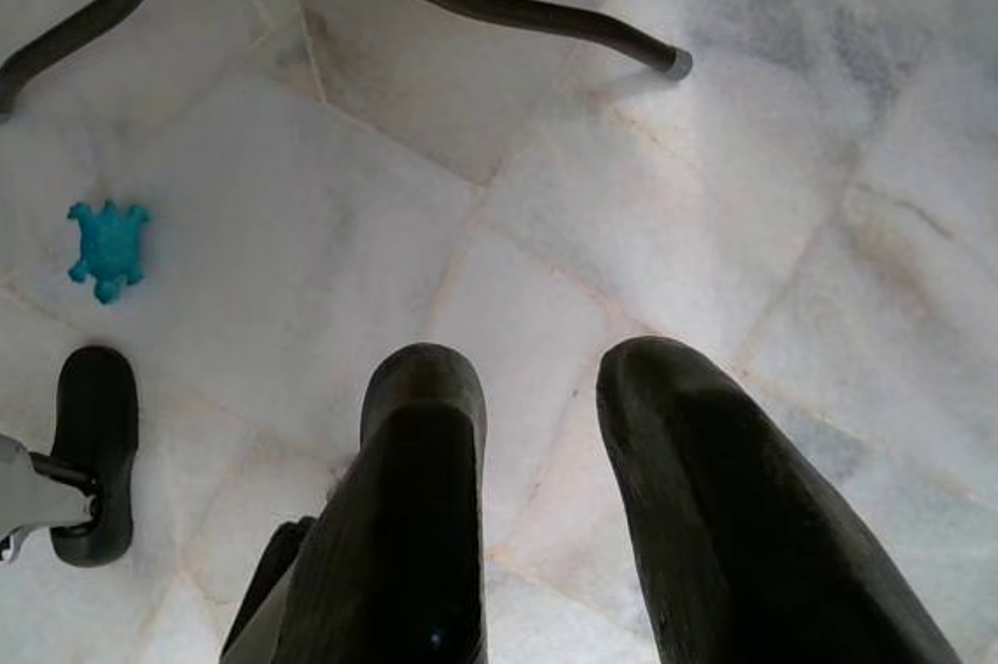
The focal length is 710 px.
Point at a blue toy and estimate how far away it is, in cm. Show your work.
Position in the image: (109, 247)
Edges: (108, 200), (111, 303)
Apparent span = sqrt((111 - 108)**2 + (303 - 200)**2) = 103 px
Real span ~ 9.2 cm
Depth = focal length * real span / apparent span = 710 * 9.2 / 103 = 63.4 cm
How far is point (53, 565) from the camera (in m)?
0.651
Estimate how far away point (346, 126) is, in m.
0.640
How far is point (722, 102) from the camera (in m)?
0.637
